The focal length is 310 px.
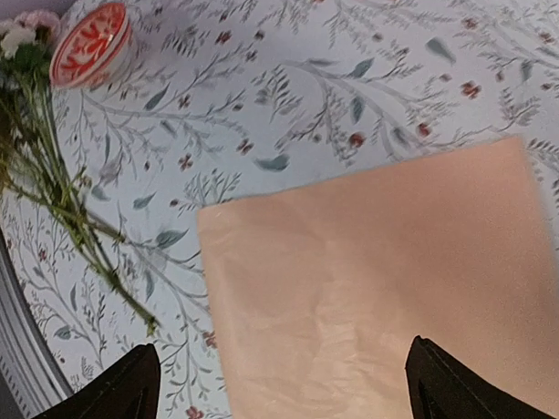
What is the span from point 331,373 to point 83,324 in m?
0.237

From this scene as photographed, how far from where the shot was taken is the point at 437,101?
21.3 centimetres

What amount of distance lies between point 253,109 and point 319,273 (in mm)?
141

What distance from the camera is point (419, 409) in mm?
83

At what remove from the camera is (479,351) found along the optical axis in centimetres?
17.3

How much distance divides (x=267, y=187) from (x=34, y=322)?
0.321 meters

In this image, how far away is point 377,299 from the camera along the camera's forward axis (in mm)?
198

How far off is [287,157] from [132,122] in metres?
0.168

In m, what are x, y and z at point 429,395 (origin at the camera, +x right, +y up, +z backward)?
(0.048, -0.060, -0.080)

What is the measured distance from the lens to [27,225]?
11.79 inches

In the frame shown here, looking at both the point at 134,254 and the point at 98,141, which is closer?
the point at 134,254

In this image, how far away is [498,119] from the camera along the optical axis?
0.198 m

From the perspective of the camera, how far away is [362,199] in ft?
0.699

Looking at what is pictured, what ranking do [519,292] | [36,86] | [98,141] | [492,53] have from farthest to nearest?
[36,86] > [98,141] > [492,53] > [519,292]

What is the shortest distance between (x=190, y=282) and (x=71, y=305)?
0.496 feet

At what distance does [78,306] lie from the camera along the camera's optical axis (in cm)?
25.7

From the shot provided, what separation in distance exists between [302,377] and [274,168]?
155 millimetres

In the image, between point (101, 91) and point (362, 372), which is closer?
point (362, 372)

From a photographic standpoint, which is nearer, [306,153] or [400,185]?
[400,185]

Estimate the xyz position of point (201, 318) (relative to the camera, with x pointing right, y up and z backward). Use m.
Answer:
(-0.060, -0.084, -0.225)

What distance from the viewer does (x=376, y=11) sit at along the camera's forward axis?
0.242 meters

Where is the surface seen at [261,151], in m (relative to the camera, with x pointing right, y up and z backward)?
(-0.014, 0.045, -0.239)

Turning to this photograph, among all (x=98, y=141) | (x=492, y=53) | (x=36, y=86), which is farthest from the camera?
(x=36, y=86)
